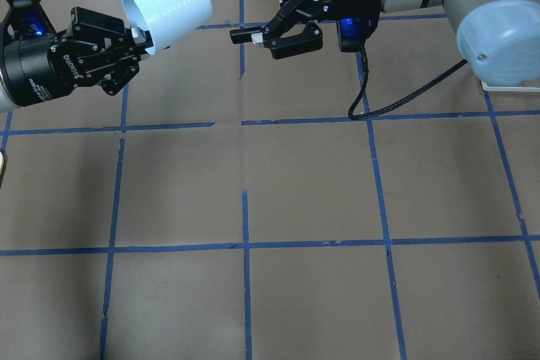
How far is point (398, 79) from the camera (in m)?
0.899
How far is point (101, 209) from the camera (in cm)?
82.9
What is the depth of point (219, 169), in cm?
84.5
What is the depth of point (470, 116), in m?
0.863
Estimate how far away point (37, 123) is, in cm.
90.9
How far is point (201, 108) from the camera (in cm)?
90.3
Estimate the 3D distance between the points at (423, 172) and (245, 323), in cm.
42.1
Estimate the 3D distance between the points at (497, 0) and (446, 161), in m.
0.501
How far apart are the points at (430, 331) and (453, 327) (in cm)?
3.9
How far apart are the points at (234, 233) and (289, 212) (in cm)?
10.6
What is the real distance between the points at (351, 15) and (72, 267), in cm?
62.5
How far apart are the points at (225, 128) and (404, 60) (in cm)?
39.6
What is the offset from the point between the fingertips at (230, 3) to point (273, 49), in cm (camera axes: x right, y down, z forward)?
4.8, 6.2, -3.9
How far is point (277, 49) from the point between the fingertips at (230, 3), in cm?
9.0
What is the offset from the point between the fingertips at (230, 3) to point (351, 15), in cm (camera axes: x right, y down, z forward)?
13.7, 2.3, -3.2
